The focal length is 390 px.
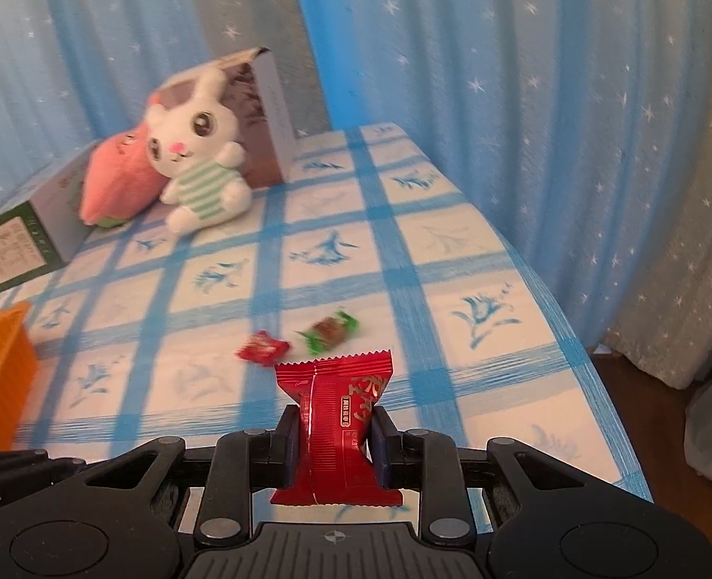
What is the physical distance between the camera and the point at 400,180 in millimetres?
466

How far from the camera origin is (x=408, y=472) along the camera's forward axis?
91mm

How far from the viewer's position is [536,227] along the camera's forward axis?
71.6cm

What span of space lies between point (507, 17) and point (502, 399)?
0.589 metres

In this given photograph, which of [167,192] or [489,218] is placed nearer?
[167,192]

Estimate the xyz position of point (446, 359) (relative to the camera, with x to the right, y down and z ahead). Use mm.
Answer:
(64, 49, 269)

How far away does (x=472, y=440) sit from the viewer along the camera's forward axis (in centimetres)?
22.0

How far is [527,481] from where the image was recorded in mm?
67

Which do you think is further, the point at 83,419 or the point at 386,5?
the point at 386,5

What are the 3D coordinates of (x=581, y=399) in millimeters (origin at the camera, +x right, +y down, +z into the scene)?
(153, 70, 223)

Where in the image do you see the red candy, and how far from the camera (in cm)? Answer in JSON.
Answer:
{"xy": [262, 347], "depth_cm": 28.3}

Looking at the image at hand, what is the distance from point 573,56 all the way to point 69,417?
2.774 ft

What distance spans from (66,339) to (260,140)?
0.343 metres

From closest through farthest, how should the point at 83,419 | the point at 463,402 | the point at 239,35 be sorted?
the point at 463,402 < the point at 83,419 < the point at 239,35

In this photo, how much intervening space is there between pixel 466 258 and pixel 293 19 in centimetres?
50.8

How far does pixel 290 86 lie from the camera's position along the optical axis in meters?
0.612

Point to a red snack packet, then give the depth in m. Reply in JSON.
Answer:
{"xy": [338, 426], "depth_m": 0.124}

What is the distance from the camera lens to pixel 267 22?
52.3cm

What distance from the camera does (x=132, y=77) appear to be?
0.622 metres
